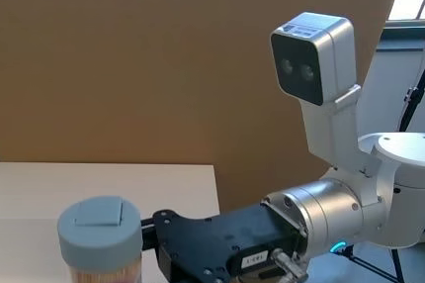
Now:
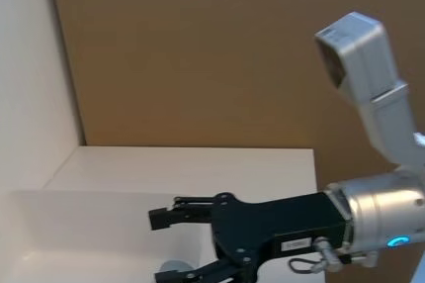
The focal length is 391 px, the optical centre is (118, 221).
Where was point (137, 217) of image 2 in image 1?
[56, 241]
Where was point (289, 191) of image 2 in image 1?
[194, 206]
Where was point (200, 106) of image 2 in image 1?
[110, 124]
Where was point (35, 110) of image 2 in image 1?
out of view
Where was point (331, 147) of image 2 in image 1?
[228, 163]
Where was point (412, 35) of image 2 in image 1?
hidden
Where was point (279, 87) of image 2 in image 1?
[181, 109]
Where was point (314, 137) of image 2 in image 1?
[217, 152]
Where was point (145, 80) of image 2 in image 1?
[56, 99]
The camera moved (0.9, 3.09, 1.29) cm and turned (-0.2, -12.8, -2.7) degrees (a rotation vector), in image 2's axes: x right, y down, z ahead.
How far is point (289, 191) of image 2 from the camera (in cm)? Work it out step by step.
In image 1: (194, 206)
Lens distortion: small
Corrected for the turn = (194, 206) rotated by (0.2, 12.8, 2.7) degrees = (291, 210)
Shift in y = 210 - 191 = 19 px
Pixels from centre = 210 - 221 = -11 px
Depth = (focal length * move down - pixels from centre * move ahead) / shift = (391 * 3.09 - (-11) * 1.29) / 19 = (1208.19 - (-14.19)) / 19 = 1222.38 / 19 = 64.3 cm
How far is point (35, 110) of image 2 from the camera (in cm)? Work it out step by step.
In image 1: out of view, so can't triangulate
Depth ~ 74.5 cm
